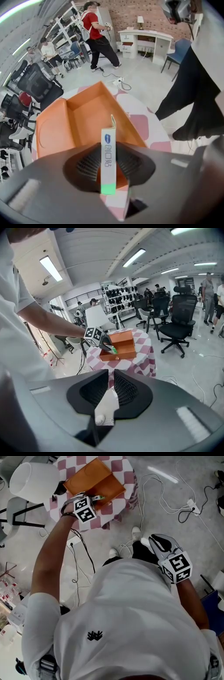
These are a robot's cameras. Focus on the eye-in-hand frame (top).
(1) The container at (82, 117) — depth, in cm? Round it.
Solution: ~20 centimetres.
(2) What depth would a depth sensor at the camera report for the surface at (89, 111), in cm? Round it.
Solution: ~20 centimetres.
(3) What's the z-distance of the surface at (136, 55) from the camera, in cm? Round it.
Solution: ~154 centimetres.
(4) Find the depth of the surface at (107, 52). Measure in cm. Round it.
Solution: ~102 centimetres.
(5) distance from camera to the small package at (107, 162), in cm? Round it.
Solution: ~11 centimetres.
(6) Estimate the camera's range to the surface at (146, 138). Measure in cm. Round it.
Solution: ~15 centimetres.
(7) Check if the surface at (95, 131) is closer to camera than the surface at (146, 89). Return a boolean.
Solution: True
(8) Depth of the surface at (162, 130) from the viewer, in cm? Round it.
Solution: ~16 centimetres.
